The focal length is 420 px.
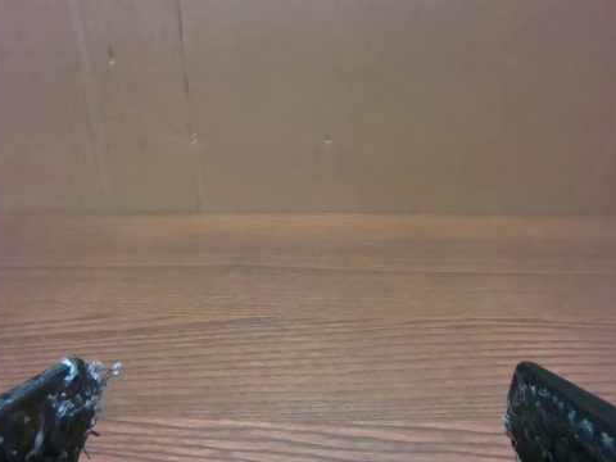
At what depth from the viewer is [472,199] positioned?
627mm

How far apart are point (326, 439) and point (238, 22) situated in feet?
1.62

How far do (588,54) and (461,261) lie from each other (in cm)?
32.3

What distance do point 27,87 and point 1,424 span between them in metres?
0.66

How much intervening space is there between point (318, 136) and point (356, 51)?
122 mm

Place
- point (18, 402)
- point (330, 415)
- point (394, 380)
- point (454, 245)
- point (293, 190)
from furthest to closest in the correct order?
1. point (293, 190)
2. point (454, 245)
3. point (394, 380)
4. point (330, 415)
5. point (18, 402)

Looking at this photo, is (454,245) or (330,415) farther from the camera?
(454,245)

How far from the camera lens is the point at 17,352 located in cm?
36.8

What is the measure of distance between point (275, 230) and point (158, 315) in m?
0.22

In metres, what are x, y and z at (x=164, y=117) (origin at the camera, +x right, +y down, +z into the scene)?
(-0.203, -0.161, 0.588)

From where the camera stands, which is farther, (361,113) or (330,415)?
(361,113)

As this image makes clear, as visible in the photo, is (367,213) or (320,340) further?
(367,213)

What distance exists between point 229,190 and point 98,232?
0.19 metres

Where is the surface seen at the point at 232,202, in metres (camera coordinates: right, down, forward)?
(-0.115, -0.044, 0.639)

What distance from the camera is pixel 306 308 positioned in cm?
42.3

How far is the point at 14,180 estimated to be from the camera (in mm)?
633

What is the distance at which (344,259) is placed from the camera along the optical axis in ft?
1.68

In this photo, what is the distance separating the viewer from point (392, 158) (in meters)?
0.60

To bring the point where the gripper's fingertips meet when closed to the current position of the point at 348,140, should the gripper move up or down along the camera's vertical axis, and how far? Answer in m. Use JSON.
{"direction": "up", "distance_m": 0.164}

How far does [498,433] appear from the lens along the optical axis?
290 mm

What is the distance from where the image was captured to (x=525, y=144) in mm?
589

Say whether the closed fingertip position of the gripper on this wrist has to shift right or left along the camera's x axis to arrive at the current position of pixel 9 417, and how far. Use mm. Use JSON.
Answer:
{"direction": "left", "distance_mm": 50}

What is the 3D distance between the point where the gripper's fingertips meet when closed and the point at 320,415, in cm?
23.4

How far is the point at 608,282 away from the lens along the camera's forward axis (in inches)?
18.07

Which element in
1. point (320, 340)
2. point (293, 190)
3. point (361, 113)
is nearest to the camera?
point (320, 340)

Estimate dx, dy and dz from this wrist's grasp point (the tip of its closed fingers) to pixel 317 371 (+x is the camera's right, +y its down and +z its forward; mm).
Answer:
(8, 82, 251)

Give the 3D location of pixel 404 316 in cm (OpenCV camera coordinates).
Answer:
(9.6, 8.4, 41.0)
